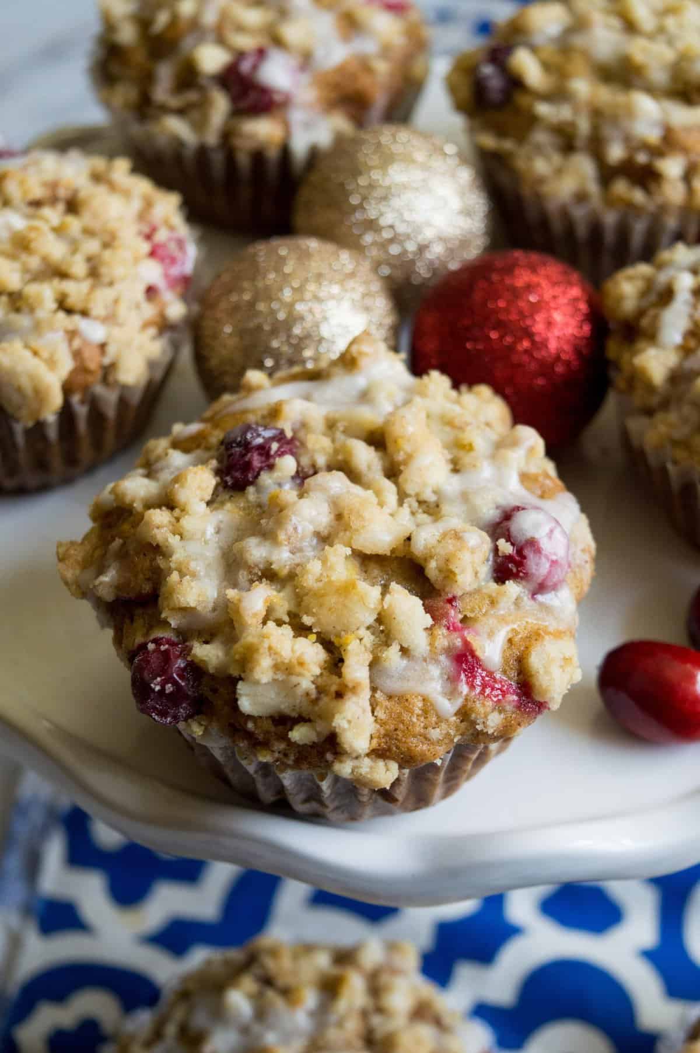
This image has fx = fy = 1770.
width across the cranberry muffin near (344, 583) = 8.3 cm
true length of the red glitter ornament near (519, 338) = 3.7 cm
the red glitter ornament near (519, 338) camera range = 32.5 cm
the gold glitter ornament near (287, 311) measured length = 3.6 cm
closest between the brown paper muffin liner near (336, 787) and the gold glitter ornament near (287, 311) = the brown paper muffin liner
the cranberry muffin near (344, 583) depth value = 27.0 cm
